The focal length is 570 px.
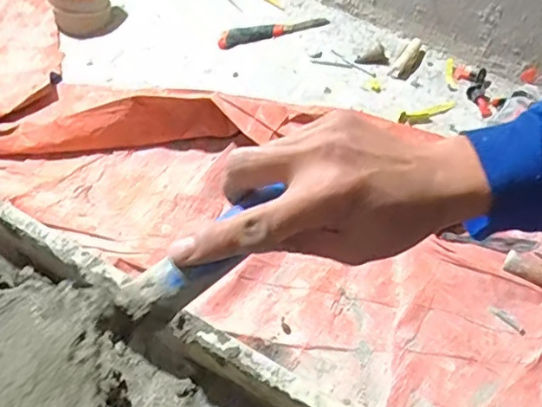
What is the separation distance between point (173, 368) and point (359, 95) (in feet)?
1.834

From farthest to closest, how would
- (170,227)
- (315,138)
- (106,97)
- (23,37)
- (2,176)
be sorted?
1. (23,37)
2. (106,97)
3. (2,176)
4. (170,227)
5. (315,138)

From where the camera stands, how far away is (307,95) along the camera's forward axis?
991mm

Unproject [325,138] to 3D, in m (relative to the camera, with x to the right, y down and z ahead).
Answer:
(0.029, -0.035, 0.304)

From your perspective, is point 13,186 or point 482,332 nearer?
point 482,332

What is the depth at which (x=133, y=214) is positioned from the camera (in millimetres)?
805

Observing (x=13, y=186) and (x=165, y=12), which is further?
(x=165, y=12)

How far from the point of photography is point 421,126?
0.930 meters

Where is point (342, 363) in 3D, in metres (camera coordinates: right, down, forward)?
(0.083, 0.187, 0.665)

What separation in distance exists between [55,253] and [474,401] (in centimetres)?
50.3

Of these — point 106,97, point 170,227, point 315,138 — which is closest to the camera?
point 315,138

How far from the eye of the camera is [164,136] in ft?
2.880

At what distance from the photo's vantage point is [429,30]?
1.027 m

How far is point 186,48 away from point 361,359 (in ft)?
2.230

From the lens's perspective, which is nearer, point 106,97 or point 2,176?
point 2,176

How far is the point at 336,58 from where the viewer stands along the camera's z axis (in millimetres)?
1041

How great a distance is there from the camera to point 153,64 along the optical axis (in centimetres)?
104.9

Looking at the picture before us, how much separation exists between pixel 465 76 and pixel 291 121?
347 mm

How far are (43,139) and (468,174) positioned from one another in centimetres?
71.8

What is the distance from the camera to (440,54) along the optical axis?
3.405ft

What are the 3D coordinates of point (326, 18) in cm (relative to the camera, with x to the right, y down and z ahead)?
(10.9, -36.2, 111.4)

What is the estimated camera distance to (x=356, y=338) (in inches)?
27.24

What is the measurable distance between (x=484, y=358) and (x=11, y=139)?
0.723 meters
